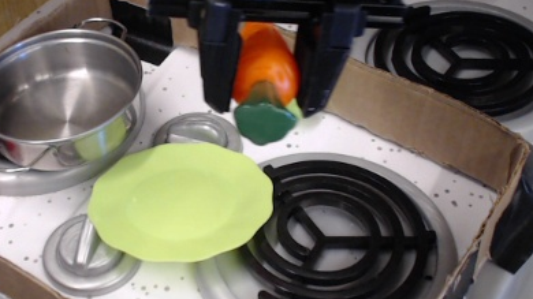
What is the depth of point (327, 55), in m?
0.324
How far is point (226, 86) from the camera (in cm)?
33.0
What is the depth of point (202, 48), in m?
0.319
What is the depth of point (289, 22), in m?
0.325
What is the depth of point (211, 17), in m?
0.311
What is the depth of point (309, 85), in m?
0.336
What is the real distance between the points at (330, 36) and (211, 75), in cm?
4.8
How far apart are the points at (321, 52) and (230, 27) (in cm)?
3.8
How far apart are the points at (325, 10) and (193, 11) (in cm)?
5.0
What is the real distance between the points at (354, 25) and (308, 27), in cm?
2.8
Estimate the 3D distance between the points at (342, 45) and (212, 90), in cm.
5.4
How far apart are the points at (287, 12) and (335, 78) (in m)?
0.033
